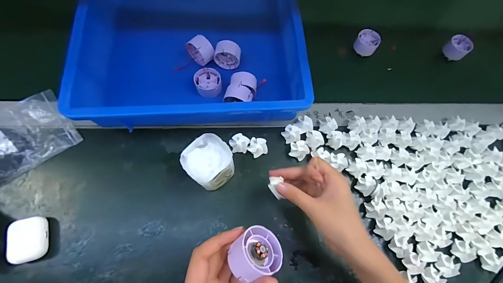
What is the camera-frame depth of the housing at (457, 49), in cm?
51.8
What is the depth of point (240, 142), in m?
0.397
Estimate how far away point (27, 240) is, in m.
0.319
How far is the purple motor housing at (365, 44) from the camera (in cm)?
49.7
